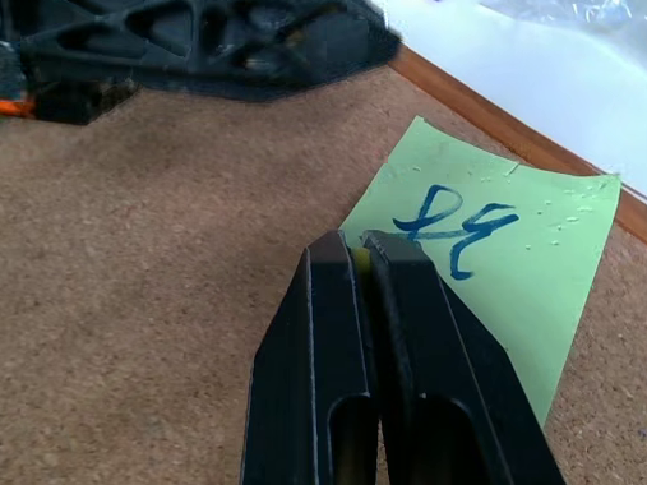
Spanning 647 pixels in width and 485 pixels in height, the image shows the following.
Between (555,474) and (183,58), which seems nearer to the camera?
(555,474)

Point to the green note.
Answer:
(498, 254)

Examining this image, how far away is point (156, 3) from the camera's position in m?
0.101

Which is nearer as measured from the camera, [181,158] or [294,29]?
[294,29]

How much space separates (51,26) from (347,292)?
0.091 m

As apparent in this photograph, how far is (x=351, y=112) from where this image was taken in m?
0.243

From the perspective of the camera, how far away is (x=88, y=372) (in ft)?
0.529

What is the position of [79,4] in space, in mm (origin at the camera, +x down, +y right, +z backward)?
(-52, -53, -103)

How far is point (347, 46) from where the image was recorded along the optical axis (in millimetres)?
114

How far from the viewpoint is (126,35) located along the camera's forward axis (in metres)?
0.105

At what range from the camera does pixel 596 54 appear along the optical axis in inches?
12.13

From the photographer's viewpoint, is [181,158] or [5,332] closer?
[5,332]

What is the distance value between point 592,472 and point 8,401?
18.5 cm

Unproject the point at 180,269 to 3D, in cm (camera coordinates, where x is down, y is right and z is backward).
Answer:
(1.0, -5.3, -18.5)

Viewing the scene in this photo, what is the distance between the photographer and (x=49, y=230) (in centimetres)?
18.9

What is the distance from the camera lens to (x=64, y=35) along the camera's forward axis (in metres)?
0.104

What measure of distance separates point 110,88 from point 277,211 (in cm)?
9.4

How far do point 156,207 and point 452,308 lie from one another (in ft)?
0.512
